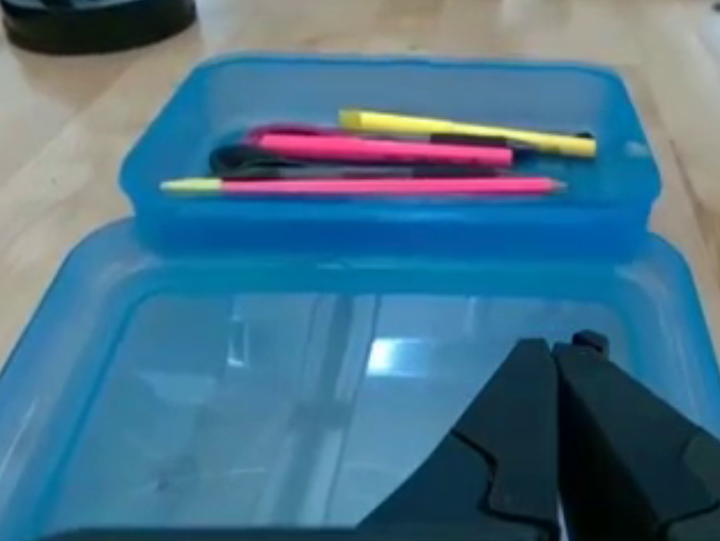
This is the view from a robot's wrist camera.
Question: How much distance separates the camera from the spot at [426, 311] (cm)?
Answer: ~28.4 cm

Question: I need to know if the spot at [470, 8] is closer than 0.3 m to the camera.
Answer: no

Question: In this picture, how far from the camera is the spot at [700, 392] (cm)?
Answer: ~21.9 cm

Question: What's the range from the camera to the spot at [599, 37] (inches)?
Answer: ~19.7 in

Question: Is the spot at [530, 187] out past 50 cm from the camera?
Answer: no

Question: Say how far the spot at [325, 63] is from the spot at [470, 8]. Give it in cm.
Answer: ~21.8 cm

